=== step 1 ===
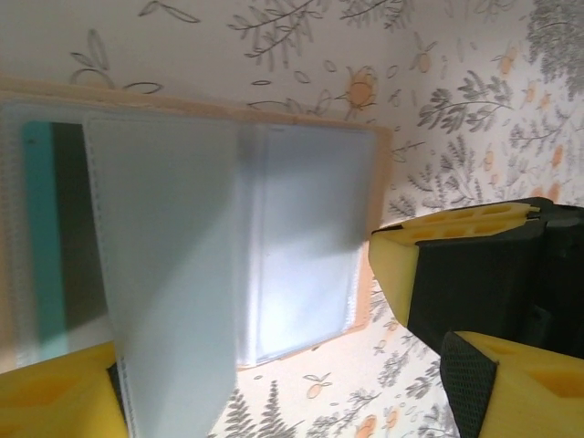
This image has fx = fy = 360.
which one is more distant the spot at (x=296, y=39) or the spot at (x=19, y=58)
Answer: spot at (x=296, y=39)
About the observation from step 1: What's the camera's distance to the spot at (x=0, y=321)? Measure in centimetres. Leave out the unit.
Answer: 9.5
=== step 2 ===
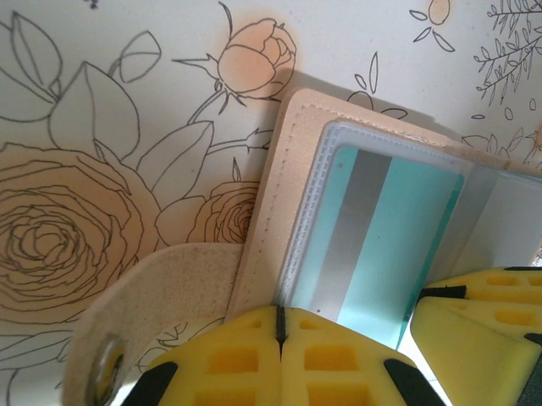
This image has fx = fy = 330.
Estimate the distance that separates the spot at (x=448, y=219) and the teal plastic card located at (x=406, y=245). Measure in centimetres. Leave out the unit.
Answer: 2.1
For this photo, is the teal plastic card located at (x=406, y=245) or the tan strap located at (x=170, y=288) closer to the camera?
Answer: tan strap
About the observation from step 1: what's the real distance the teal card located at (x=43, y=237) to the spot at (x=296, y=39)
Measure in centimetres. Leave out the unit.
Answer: 10.8
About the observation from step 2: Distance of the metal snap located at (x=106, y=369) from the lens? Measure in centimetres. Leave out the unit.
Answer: 7.6
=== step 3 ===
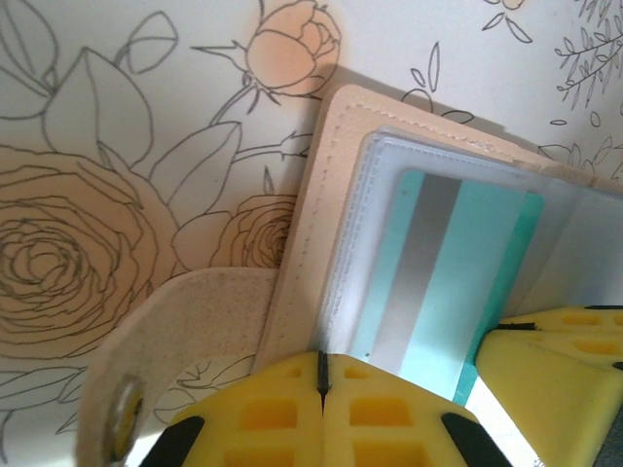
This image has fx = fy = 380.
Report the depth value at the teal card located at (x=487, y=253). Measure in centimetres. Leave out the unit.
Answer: 10.7
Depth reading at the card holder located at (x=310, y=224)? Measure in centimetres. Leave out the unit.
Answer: 8.1
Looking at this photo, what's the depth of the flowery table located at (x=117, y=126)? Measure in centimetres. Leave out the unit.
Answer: 6.1
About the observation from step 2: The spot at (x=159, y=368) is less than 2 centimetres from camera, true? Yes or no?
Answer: No.
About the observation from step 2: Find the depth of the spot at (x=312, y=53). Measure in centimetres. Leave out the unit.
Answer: 7.8
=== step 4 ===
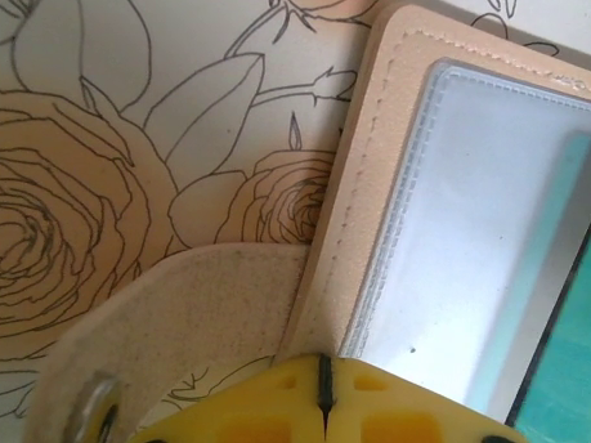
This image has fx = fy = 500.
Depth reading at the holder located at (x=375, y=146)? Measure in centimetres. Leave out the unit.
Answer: 7.9
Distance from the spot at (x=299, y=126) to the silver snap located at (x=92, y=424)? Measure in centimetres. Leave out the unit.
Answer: 5.3
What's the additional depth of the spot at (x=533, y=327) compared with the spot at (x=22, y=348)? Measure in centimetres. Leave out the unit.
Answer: 4.2
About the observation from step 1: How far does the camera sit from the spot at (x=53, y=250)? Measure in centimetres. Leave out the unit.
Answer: 9.7
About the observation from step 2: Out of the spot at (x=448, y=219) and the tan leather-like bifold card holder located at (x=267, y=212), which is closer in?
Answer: tan leather-like bifold card holder located at (x=267, y=212)
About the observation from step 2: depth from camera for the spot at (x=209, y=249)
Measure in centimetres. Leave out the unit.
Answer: 8.2
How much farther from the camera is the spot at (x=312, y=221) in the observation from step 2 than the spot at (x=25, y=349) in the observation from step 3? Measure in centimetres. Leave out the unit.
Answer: 2.1
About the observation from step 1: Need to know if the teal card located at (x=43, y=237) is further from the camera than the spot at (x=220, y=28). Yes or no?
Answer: No.
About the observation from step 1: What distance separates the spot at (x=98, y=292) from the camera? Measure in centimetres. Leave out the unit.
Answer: 10.6
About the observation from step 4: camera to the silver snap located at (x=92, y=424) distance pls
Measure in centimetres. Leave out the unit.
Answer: 7.5
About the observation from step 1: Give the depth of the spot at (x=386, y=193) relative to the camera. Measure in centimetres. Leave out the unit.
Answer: 18.5
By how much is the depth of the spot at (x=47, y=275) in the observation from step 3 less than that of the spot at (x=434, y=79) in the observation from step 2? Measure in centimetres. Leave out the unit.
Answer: 3.6
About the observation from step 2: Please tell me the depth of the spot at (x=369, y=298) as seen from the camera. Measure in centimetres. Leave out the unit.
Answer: 10.8
